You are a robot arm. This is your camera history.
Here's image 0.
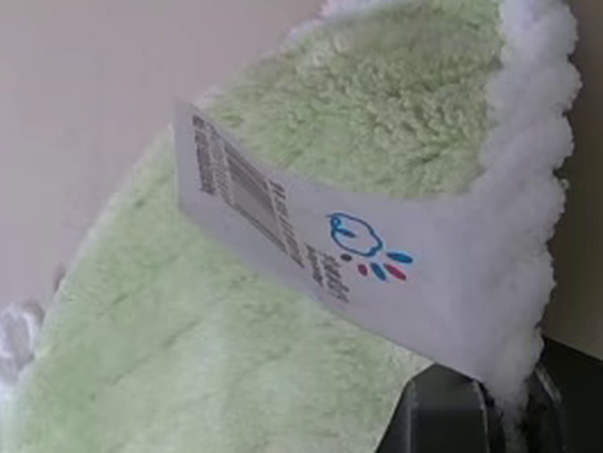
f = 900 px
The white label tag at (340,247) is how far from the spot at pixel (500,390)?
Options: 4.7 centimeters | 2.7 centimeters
2.7 centimeters
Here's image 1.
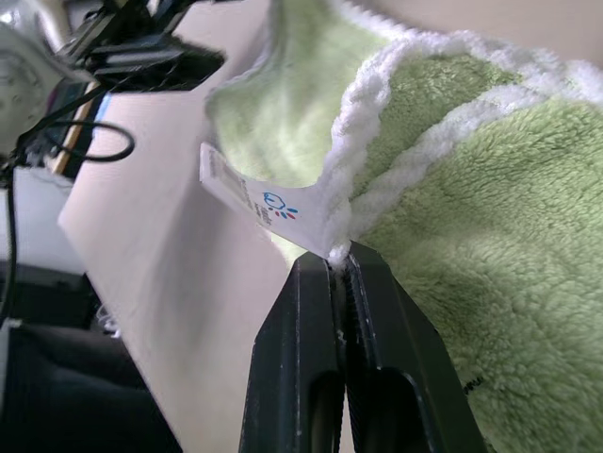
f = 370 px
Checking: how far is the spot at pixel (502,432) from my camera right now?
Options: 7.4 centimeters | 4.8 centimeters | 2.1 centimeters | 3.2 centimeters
7.4 centimeters
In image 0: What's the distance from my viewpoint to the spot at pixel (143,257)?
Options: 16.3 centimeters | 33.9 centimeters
16.3 centimeters
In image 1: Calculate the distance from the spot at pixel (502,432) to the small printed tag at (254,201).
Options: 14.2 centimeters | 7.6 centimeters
7.6 centimeters
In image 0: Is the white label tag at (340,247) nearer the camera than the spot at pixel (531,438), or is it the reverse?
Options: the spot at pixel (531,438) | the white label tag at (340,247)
the spot at pixel (531,438)
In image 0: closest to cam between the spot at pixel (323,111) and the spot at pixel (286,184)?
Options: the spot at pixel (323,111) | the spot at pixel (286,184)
the spot at pixel (286,184)
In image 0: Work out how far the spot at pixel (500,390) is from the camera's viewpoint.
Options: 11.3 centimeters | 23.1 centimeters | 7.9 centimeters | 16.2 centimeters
7.9 centimeters
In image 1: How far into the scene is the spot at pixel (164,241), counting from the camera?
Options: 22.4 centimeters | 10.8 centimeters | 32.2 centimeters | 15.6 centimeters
32.2 centimeters
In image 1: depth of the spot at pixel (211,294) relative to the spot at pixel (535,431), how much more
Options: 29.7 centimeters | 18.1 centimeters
18.1 centimeters
